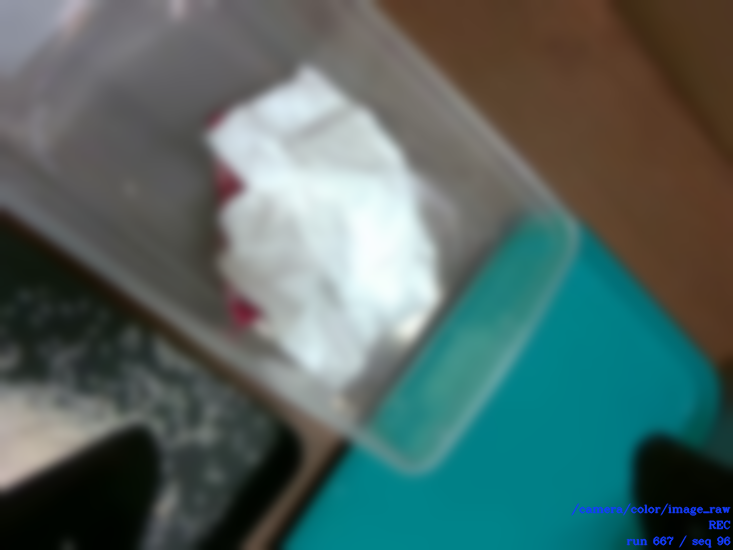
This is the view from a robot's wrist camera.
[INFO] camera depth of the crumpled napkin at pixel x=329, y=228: 30.5 centimetres
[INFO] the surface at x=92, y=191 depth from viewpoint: 31.3 centimetres
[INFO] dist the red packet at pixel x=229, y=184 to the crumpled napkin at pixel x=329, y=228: 6.3 centimetres
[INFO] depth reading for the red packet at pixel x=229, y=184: 29.8 centimetres
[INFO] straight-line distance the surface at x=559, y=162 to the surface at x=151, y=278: 33.4 centimetres
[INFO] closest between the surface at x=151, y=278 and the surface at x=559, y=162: the surface at x=151, y=278
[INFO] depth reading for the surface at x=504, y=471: 41.3 centimetres
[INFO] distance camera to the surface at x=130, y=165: 31.9 centimetres
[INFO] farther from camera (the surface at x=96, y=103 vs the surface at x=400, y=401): the surface at x=400, y=401
